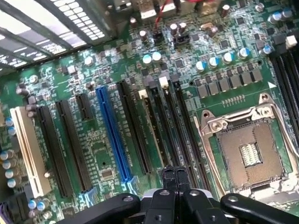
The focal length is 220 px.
1. camera to pixel (235, 189) distance pls
Roughly is fine.
201 millimetres.
2. Does the open processor socket at (254, 153) fall at a range of less than 100 millimetres from the camera?
No.
3. I'd like the distance from the camera to pixel (294, 121). Roughly is fine.
196 millimetres.
4. Between pixel (80, 116) and pixel (161, 213), which is at greater depth?
Pixel (80, 116).
5. what is distance of pixel (47, 114) to the camera
Roughly is fine.
216 millimetres.
6. How far does pixel (197, 185) lie from the point of view of this shot? Roughly is fine.
203 millimetres.
7. Is pixel (98, 94) in excess of 400 millimetres from the lens?
No.
